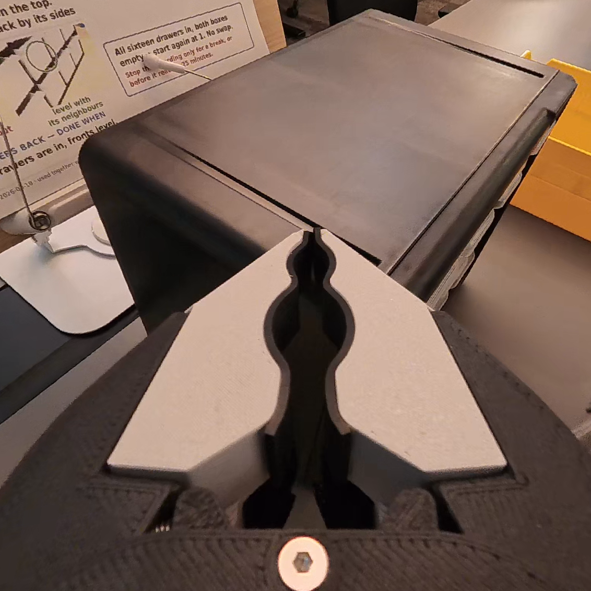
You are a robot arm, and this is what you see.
Between the surface at (512, 133) and the black cabinet at (335, 140), how far is it? 0.095 m
Next: the surface at (399, 72) or the black cabinet at (335, 140), which is closer to the camera? the black cabinet at (335, 140)
depth from camera for the surface at (408, 217) 0.166 m
Taking the surface at (368, 487) as the closer one, how much farther is the surface at (324, 367)? 0.097 m
How far is the surface at (46, 253) located from the surface at (399, 72)? 0.364 m
What is the distance between the surface at (219, 222) and the surface at (324, 367), measured point to point? 0.072 m
Estimate how far from the lens the surface at (46, 253) is. 0.420 m
